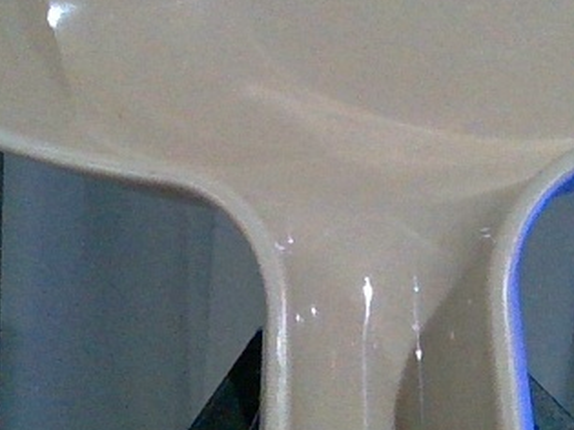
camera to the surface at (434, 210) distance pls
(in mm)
96 mm
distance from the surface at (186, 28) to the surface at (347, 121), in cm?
4.8 cm
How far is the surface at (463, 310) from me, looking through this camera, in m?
0.081 m
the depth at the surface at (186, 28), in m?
0.178 m
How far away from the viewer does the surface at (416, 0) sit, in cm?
16.5 cm
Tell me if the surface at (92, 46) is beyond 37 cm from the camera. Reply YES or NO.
NO
